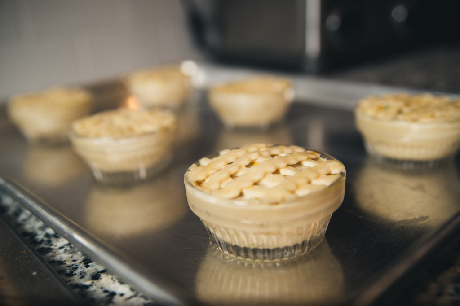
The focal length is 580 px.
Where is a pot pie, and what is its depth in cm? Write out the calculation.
Pixel: (266, 198)
Edges: (188, 201), (343, 197)
Span in the image = sqrt((343 - 188)**2 + (201 - 197)**2) = 155 px
Actual span ~ 9.8 cm
Distance from the camera = focal length * actual span / span in the image = 580 * 9.8 / 155 = 36.7 cm
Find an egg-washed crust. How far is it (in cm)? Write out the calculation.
Pixel: (265, 173)
Edges: (185, 176), (343, 171)
Span in the image = sqrt((343 - 185)**2 + (176 - 171)**2) = 158 px
Actual span ~ 10.3 cm
Distance from the camera = focal length * actual span / span in the image = 580 * 10.3 / 158 = 37.8 cm
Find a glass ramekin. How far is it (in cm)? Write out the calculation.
Pixel: (267, 221)
Edges: (204, 224), (329, 218)
Span in the image = sqrt((329 - 204)**2 + (224 - 218)**2) = 125 px
Actual span ~ 7.9 cm
Distance from the camera = focal length * actual span / span in the image = 580 * 7.9 / 125 = 36.7 cm
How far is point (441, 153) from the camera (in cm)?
50.1
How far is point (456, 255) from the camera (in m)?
0.385
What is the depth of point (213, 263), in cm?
38.7
